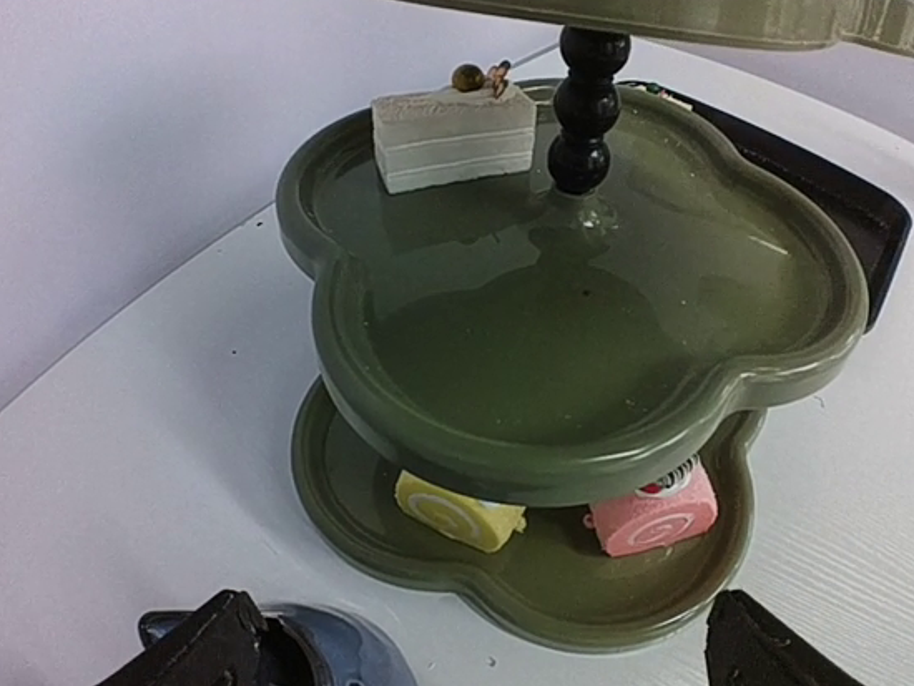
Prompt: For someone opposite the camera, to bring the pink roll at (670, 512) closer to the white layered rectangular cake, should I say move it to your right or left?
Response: right

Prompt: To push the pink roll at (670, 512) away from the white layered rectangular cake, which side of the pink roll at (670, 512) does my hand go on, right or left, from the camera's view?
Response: left

